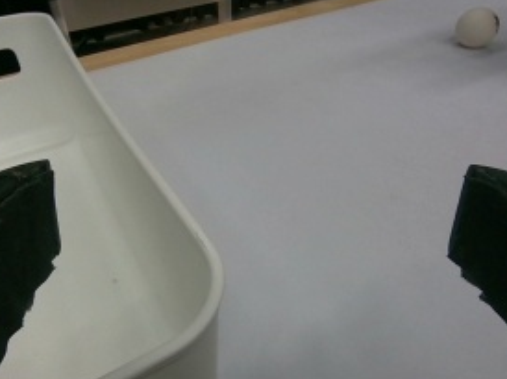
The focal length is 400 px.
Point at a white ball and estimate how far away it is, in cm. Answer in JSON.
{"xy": [480, 19], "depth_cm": 40.6}
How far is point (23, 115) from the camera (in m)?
0.31
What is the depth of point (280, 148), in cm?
30.0
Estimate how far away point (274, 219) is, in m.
0.24
